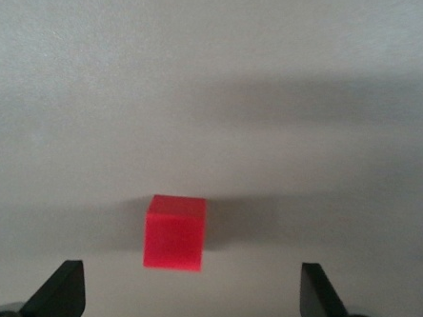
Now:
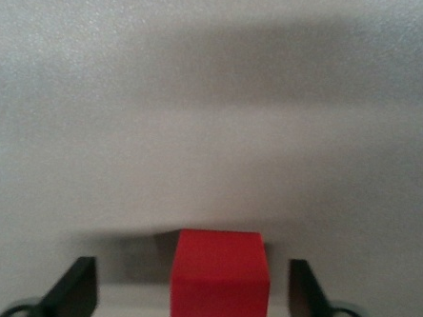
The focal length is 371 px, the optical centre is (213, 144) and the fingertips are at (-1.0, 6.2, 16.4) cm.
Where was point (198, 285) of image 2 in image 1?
[162, 222]
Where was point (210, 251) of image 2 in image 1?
[171, 204]
